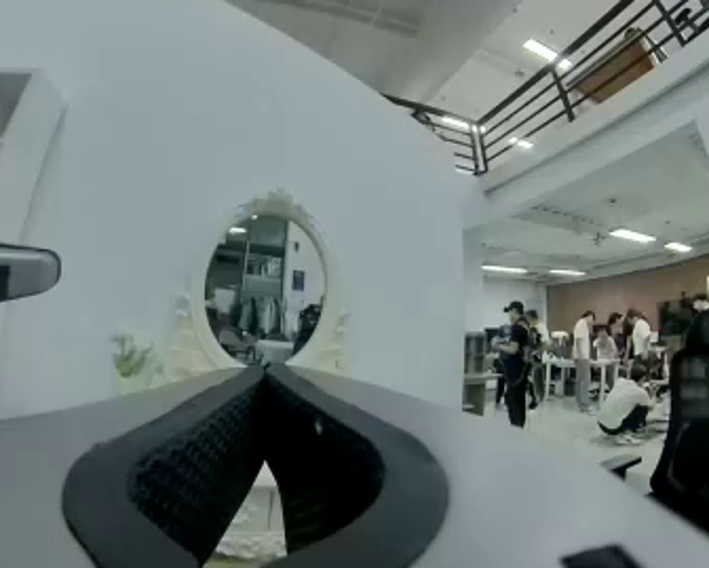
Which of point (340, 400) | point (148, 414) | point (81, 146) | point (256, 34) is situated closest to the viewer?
point (148, 414)

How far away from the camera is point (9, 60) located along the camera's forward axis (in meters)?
0.633

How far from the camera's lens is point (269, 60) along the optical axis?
1.188m

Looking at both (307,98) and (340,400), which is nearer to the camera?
(340,400)

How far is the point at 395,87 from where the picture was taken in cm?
517.3

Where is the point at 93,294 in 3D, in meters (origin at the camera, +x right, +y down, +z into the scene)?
(-0.857, 0.077, 0.853)

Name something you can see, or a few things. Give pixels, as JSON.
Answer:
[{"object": "oval mirror", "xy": [262, 288]}]

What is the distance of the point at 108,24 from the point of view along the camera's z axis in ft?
2.815

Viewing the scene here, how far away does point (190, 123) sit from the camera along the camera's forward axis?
1.019 m

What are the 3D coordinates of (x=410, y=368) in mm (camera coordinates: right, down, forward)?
(227, 337, 1335)

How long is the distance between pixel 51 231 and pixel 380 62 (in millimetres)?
5596

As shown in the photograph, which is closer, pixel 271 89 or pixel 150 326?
pixel 150 326

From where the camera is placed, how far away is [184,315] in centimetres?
97.3

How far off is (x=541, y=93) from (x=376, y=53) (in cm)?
299.8

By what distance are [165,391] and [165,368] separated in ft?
3.425

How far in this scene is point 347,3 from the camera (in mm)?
3676

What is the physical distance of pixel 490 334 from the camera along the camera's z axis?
4.522 meters

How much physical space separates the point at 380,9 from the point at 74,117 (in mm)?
4809
